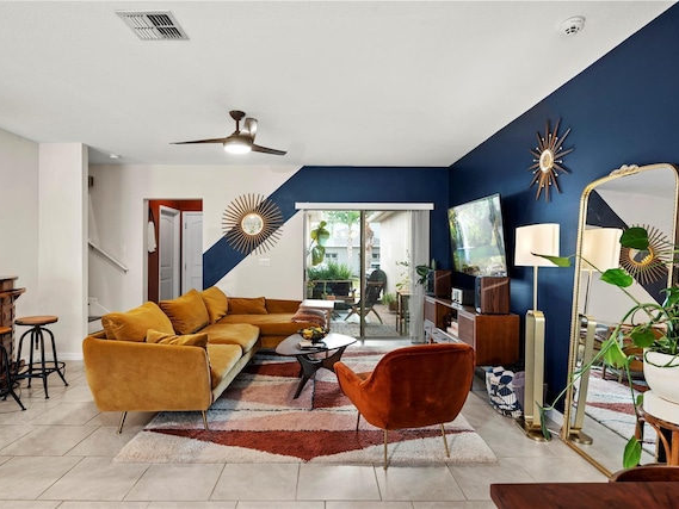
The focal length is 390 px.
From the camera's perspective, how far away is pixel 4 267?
4.14 meters

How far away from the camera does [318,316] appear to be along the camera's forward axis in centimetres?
494

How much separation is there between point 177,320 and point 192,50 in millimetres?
2595

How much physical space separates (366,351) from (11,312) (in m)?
4.01

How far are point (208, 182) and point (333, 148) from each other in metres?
2.13

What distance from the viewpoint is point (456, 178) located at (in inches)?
221

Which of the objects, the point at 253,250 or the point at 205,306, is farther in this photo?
the point at 253,250

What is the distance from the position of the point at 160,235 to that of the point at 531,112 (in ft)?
19.6

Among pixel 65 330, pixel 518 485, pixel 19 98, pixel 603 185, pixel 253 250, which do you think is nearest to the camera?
pixel 518 485

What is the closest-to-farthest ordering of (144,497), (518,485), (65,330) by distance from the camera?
(518,485), (144,497), (65,330)

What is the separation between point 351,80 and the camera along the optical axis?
2.91 metres

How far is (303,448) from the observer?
8.80 ft

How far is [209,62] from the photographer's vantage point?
2617mm

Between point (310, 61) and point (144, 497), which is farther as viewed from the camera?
point (310, 61)

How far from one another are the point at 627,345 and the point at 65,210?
5.68 m

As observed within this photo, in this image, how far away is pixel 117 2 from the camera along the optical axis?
198cm

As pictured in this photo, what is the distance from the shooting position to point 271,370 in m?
4.42

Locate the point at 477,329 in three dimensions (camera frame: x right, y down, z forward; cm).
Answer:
(127, 69, 359)

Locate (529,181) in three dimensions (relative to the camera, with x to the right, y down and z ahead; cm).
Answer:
(173, -67, 358)

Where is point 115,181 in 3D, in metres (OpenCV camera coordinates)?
(-3.37, -1.09, 5.71)

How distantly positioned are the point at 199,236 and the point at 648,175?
7198 millimetres

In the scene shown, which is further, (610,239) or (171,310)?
(171,310)

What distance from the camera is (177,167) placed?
5.74 metres
